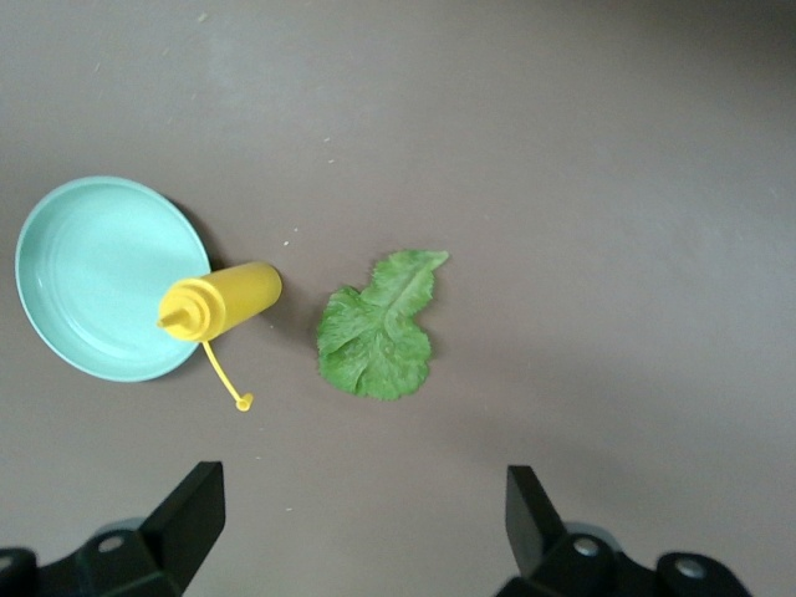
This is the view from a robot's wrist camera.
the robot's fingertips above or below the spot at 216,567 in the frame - above
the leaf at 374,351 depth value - 0.477 m
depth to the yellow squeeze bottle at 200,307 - 0.331 m
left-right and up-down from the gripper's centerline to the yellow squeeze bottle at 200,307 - 0.125 m left, then 0.035 m up
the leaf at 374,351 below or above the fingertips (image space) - above
